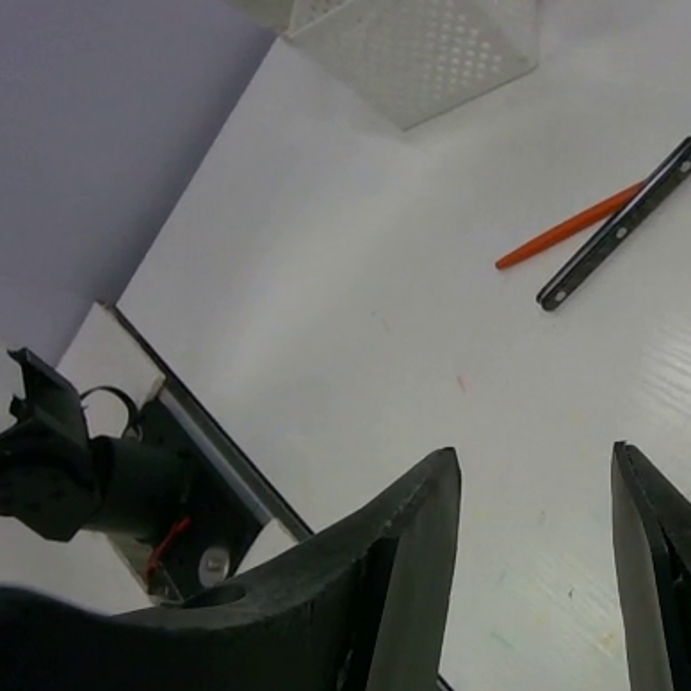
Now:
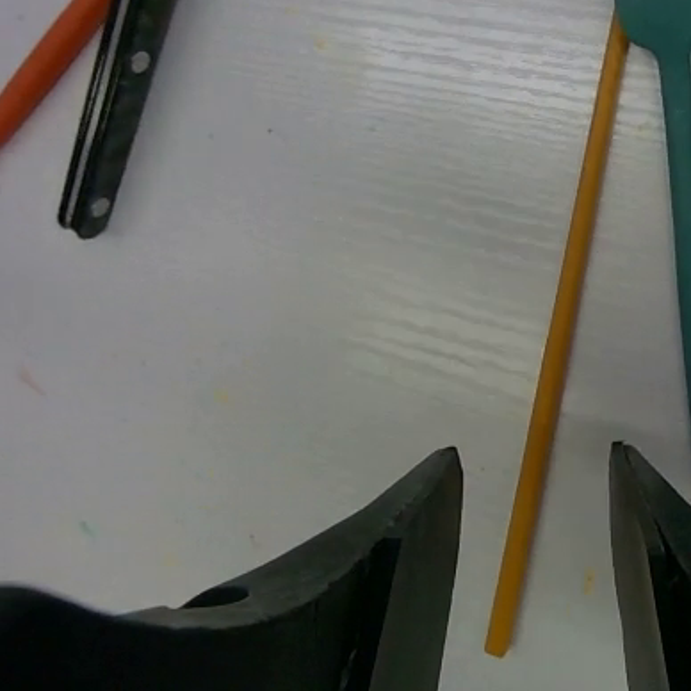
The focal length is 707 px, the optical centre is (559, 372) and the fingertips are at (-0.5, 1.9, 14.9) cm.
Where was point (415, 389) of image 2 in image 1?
out of view
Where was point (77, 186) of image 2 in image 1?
[557, 281]
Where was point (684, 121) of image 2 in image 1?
out of view
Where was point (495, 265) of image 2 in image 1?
out of view
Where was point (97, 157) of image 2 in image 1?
[575, 270]
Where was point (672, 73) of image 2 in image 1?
out of view
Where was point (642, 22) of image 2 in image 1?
out of view
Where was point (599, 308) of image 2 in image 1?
out of view
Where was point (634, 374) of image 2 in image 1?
out of view
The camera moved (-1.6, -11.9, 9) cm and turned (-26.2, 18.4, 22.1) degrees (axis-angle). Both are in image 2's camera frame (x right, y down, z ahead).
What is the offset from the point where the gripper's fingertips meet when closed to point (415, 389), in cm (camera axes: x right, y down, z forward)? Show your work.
In image 1: out of view, so can't triangulate
Depth ≈ 20.4 cm
Right of the camera = (x − centre x) × depth ÷ focal length = (415 − 559) × 20.4 ÷ 707 = -4.2 cm
Down from the camera = (y − centre y) × depth ÷ focal length = (389 − 372) × 20.4 ÷ 707 = 0.5 cm
From the fingertips = (right, down, depth) − fingertips = (-4.2, 0.5, 20.4) − (-0.5, 1.9, 14.9) = (-3.7, -1.4, 5.5) cm
Between the fingers? no
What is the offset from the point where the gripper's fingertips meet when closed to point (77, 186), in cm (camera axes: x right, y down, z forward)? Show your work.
In image 1: (557, 281)
Lens distortion: small
With the camera's turn undone = (557, 281) rotated by (26.2, -18.4, -22.1) degrees = (181, -49)
Parallax in y = -49 − 186 = -235 px
Pixels from centre = -49 − 372 = -421 px
Depth = (focal length × move down − pixels from centre × move ahead) ÷ parallax = (707 × (-11.9) − (-421) × 9) ÷ (-235) = (-8413.3 − (-3789)) ÷ (-235) = -4624.3 ÷ (-235) = 19.7 cm
Right of the camera ≈ -13.6 cm
Down from the camera ≈ -5.3 cm
From the fingertips = (right, down, depth) − fingertips = (-13.6, -5.3, 19.7) − (-0.5, 1.9, 14.9) = (-13.1, -7.2, 4.8) cm
Between the fingers? no
